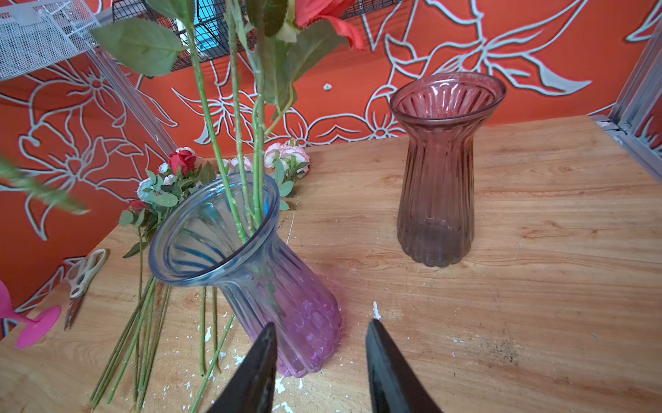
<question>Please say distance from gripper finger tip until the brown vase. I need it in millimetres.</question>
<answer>The separation between the fingertips and the brown vase measures 212 mm.</answer>
